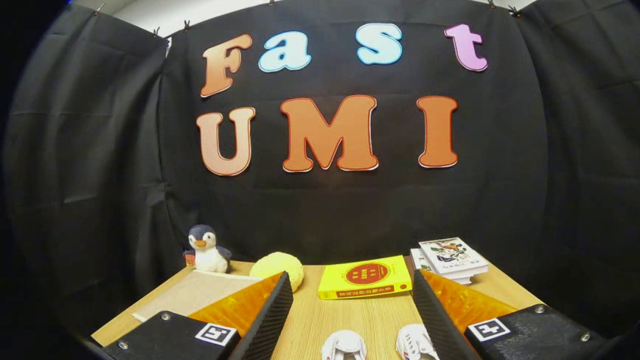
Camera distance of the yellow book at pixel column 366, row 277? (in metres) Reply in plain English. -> From where the picture was taken, the yellow book at pixel column 366, row 277 is about 0.611 m away.
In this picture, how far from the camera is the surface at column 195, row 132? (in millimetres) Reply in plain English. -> From the lens, the surface at column 195, row 132 is about 975 mm away.
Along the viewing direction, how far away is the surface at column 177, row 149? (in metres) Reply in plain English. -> From where the picture was taken, the surface at column 177, row 149 is about 0.993 m away.
